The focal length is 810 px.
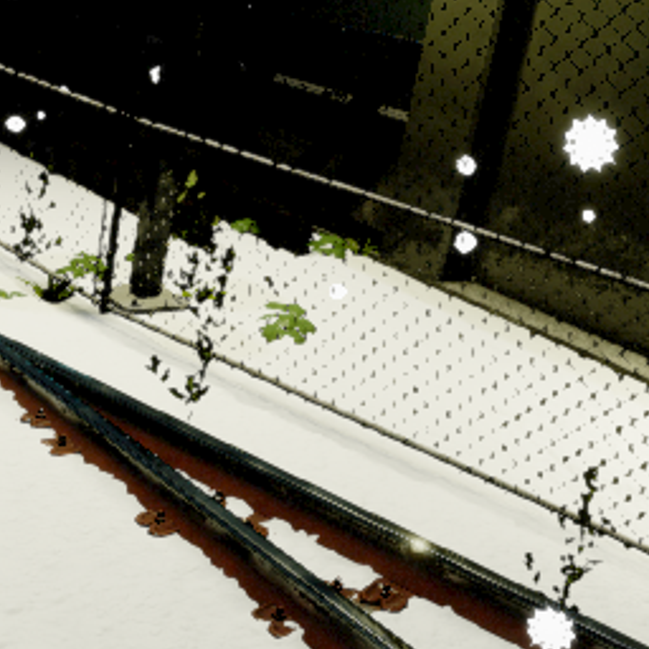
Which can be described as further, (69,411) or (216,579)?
(69,411)

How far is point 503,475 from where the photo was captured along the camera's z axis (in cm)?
506

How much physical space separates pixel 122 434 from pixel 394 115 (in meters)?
7.36

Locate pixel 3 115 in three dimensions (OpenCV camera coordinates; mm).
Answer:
(-4051, -2803, 11828)

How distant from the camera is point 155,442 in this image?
172 inches

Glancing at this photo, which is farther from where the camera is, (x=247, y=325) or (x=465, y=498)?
(x=247, y=325)

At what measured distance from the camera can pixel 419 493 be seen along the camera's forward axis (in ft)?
14.5

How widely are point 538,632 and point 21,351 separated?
126 inches

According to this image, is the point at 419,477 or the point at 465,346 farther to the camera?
the point at 465,346

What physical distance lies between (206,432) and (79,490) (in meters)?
0.81

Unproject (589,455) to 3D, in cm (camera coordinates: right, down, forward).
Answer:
(186, 92, 550)

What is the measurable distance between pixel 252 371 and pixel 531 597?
287cm

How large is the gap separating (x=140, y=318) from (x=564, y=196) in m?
4.28

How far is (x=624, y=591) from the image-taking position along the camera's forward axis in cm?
374

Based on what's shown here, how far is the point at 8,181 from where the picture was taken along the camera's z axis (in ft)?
33.0

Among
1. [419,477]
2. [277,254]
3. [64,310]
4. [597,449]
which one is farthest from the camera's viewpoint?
[277,254]

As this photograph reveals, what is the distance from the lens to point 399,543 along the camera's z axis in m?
3.57

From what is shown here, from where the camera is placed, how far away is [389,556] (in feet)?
11.9

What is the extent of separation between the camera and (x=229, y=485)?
13.5ft

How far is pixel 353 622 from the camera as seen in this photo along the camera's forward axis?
3.11 meters

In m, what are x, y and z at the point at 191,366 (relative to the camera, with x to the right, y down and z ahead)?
(-0.81, 0.26, 5.76)

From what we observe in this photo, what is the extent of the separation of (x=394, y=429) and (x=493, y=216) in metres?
4.13

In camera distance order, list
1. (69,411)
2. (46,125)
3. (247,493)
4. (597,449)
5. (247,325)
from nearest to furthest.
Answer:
(247,493) → (69,411) → (597,449) → (247,325) → (46,125)
